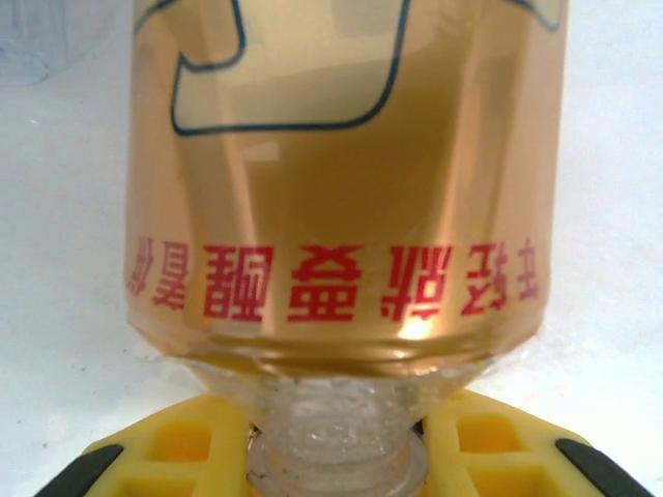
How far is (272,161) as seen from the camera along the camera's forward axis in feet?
0.175

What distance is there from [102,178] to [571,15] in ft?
0.407

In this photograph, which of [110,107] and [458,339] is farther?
[110,107]

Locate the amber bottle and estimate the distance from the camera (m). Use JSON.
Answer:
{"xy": [342, 207], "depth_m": 0.053}

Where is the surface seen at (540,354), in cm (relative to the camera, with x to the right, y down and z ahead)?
(5.4, 2.8, 10.5)

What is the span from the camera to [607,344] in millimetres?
105

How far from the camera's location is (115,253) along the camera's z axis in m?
0.107

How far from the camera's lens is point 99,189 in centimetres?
10.5

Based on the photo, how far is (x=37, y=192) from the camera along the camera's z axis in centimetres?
10.6

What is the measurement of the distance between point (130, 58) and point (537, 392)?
0.136 meters

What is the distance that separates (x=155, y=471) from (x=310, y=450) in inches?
0.89

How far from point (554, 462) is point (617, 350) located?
6.5cm

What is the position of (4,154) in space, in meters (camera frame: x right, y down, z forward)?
(-0.086, -0.024, 0.105)

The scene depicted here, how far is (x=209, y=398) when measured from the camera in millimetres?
80

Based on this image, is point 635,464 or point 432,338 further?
point 635,464

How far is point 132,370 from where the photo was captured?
0.359 feet

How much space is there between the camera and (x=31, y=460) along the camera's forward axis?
11.3cm
